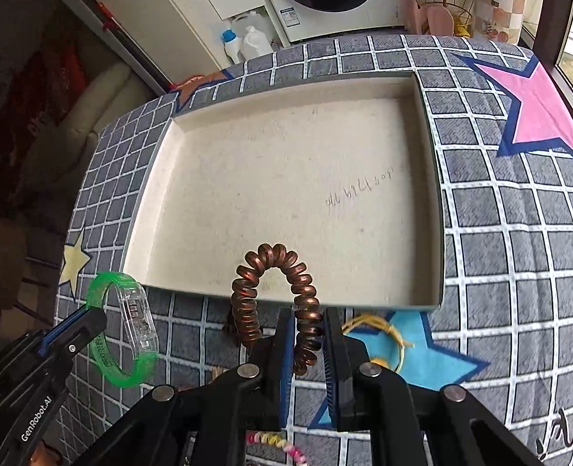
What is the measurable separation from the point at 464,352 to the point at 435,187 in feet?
0.40

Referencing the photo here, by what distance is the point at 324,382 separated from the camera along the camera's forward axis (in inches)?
7.28

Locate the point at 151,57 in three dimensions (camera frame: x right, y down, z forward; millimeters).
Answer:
(-570, -730, 893)

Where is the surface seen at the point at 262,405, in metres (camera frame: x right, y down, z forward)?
(-0.007, 0.046, 0.064)

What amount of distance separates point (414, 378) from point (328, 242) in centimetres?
12.3

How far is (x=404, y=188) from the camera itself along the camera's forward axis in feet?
0.69

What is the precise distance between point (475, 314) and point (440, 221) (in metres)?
0.07

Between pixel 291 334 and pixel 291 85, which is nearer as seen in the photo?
pixel 291 334

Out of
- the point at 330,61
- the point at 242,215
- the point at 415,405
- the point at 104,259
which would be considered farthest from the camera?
the point at 104,259

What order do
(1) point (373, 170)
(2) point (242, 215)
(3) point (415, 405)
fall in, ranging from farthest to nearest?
(2) point (242, 215) > (1) point (373, 170) > (3) point (415, 405)

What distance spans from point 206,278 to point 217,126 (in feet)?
0.61

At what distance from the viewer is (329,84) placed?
9.72 inches

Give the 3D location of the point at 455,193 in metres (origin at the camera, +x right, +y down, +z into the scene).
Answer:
(0.136, -0.034, 0.196)

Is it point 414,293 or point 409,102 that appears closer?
point 414,293

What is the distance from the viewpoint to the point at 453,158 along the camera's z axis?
204 millimetres

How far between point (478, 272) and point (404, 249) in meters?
0.06

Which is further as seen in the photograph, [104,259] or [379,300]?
[104,259]

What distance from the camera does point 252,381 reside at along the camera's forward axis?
0.07 metres

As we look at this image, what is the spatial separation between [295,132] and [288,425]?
267 millimetres

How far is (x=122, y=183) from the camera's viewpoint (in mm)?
366

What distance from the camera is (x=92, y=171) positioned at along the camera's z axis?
428 millimetres

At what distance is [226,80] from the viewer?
0.35 metres

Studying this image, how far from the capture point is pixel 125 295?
138 millimetres
